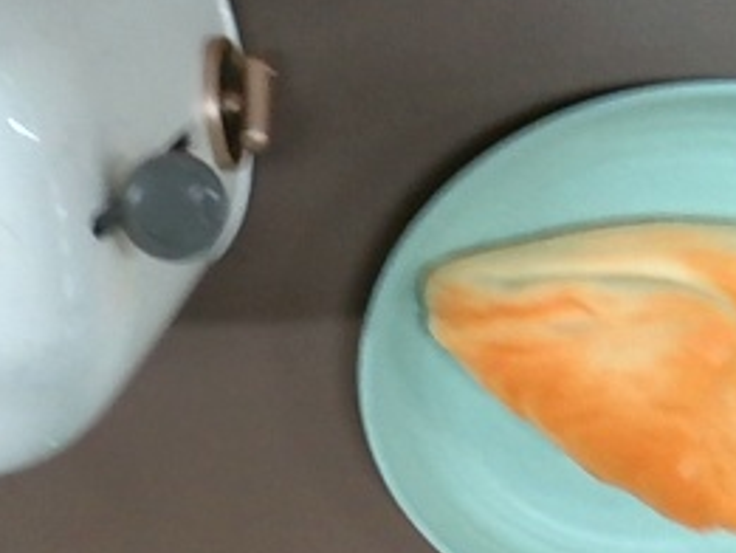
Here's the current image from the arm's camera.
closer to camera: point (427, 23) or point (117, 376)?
Point (117, 376) is closer.
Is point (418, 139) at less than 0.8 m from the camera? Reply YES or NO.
YES
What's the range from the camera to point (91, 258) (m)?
It's about 0.231 m away.
